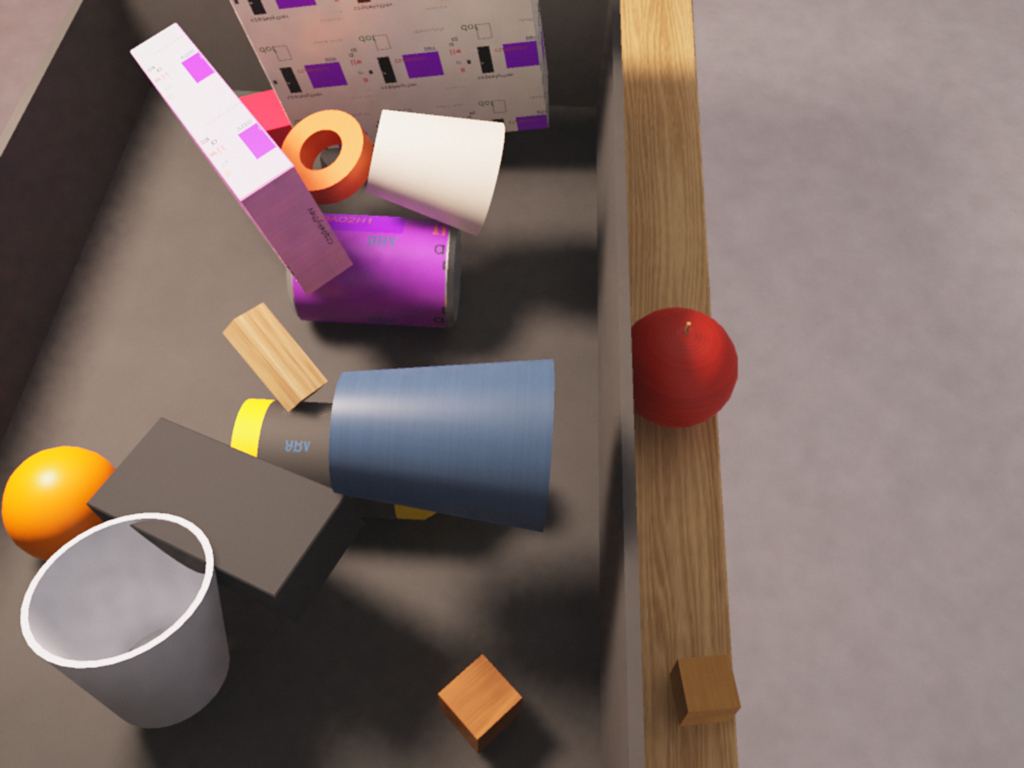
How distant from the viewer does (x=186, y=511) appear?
0.471 meters

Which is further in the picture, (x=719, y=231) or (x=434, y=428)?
(x=719, y=231)

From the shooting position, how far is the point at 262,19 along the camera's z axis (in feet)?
1.996

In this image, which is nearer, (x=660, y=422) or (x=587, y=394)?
(x=660, y=422)

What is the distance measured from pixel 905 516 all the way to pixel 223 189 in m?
1.109

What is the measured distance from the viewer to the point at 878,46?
6.692ft

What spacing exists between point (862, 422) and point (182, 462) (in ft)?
4.050

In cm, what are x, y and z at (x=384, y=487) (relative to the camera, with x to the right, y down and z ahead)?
(-6.0, 4.9, 43.5)

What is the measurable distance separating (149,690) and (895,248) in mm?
1587

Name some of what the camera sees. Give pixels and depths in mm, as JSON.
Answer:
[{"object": "cup", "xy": [124, 612], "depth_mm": 492}, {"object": "box", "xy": [237, 513], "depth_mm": 465}]

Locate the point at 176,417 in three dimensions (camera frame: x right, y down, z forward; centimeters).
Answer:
(-22.2, 2.2, 61.0)

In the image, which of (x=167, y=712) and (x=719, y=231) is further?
(x=719, y=231)

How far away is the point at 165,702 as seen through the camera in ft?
1.472

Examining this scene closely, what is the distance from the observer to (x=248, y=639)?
1.729 ft

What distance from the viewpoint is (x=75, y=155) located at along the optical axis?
674 millimetres

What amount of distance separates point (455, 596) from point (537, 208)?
32.5 cm

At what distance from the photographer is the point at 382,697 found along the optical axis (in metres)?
0.510

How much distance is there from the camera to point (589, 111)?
0.792m
